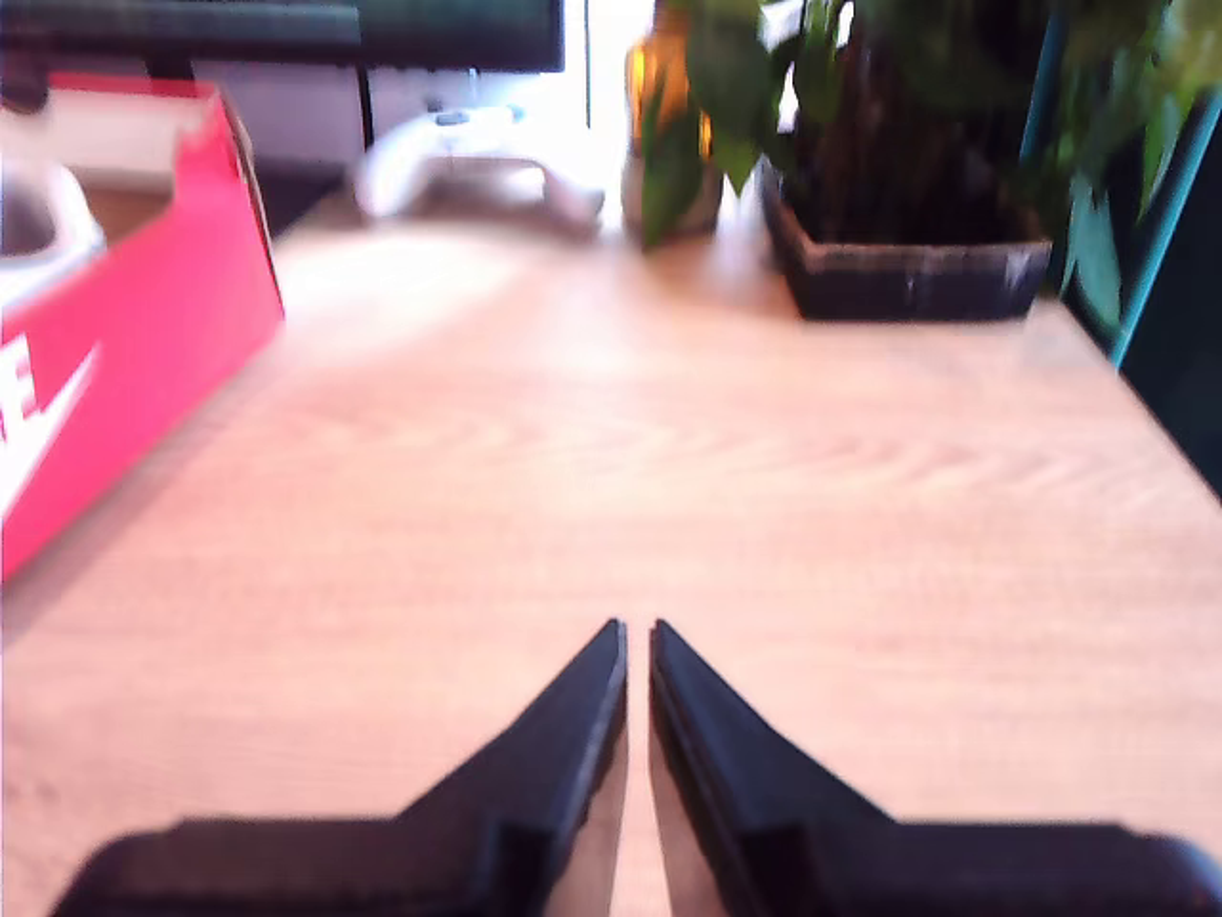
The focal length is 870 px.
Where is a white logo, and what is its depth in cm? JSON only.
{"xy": [31, 428], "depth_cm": 28.5}
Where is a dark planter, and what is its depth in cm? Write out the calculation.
Location: (837, 281)
Edges: (772, 237), (1037, 288)
Span in the image = √((1037 - 772)² + (288 - 237)²) = 270 px
Physical span ≈ 13.5 cm
Distance from the camera = focal length · physical span / span in the image = 870 · 13.5 / 270 = 43.5 cm
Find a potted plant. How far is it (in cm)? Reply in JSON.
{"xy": [898, 220], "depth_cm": 48.6}
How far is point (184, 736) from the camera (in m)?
0.249
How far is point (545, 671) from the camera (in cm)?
26.8
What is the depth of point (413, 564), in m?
0.305
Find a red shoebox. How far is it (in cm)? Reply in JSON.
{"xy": [125, 339], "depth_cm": 32.3}
